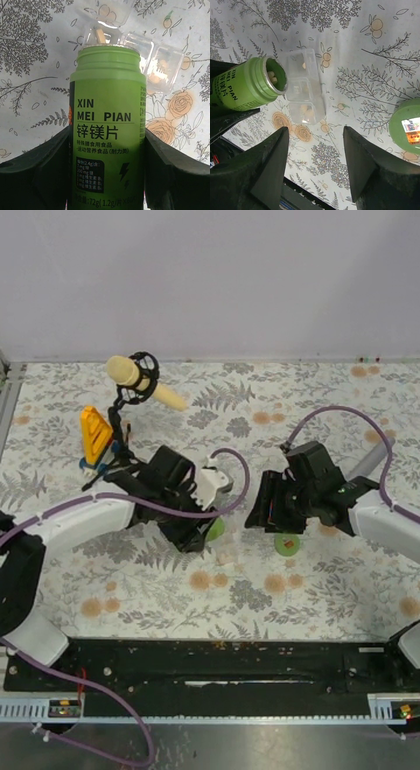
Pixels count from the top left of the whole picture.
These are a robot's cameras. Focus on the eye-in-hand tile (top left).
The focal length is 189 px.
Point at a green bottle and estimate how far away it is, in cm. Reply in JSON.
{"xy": [108, 109], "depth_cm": 9.9}
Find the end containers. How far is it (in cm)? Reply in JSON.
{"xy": [161, 65], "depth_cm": 18.2}
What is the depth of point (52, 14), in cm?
15.4
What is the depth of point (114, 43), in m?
0.17
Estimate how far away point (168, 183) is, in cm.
7.5
